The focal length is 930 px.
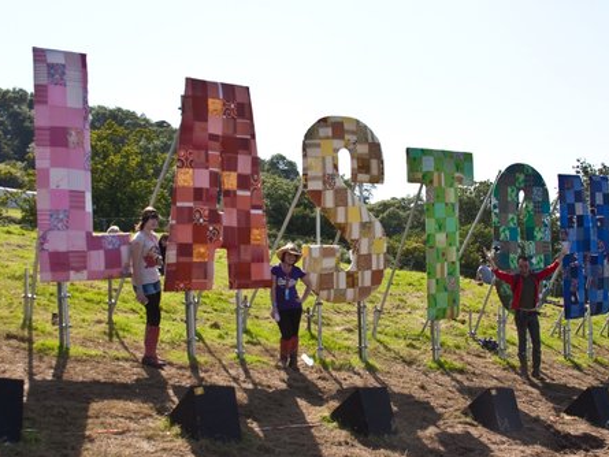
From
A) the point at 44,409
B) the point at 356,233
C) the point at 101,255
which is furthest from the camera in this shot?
the point at 356,233

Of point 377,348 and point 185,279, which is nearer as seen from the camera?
point 185,279

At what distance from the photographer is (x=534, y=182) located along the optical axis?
16.8m

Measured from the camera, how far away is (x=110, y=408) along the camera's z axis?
1004cm

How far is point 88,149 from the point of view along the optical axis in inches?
466

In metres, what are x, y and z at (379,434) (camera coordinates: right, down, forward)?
(0.86, 2.34, 10.43)

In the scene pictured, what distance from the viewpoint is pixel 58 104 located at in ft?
37.8

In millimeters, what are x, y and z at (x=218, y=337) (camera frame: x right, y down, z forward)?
(-1361, 1718, 14593)

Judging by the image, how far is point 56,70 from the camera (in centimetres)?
1157

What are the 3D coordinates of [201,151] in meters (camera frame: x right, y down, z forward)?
(-1.40, -1.05, 12.80)

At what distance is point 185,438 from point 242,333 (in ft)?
14.8

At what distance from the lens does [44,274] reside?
1138 centimetres

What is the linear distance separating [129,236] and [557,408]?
22.2 ft

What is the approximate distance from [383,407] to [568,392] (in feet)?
18.6

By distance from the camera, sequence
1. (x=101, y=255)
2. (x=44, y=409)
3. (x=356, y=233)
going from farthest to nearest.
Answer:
(x=356, y=233) > (x=101, y=255) > (x=44, y=409)

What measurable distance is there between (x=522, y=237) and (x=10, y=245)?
10.9 meters

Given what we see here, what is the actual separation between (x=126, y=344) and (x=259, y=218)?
2.61 m

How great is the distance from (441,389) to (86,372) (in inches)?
211

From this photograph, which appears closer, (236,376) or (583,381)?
(236,376)

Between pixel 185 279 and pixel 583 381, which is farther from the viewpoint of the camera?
pixel 583 381

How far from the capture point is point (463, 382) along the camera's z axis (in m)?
14.5

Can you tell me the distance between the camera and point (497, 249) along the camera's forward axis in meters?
16.5

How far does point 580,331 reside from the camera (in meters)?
21.3
